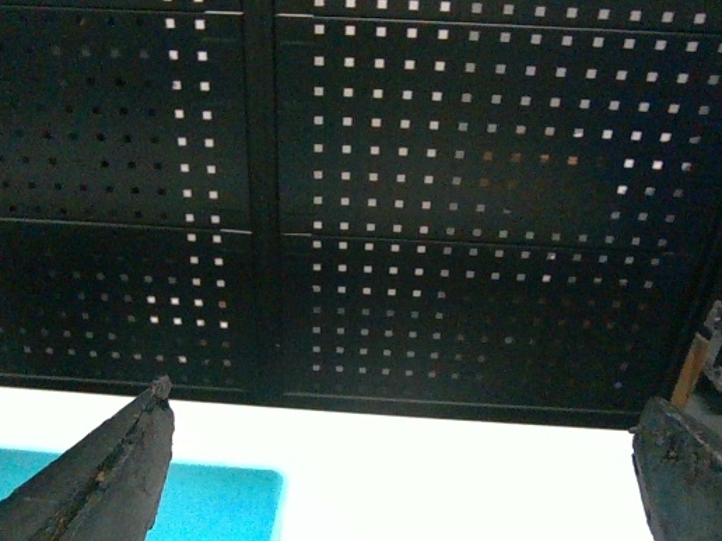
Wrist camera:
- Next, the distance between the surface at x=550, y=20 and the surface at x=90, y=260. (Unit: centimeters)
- Straight line: 70.8 centimeters.
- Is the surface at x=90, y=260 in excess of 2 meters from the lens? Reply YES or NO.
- NO
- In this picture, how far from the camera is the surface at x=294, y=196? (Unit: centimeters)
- 77.2 centimeters from the camera.
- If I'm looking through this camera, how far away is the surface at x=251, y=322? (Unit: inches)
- Estimated at 33.9 inches.
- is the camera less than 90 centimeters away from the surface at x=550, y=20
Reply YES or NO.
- YES
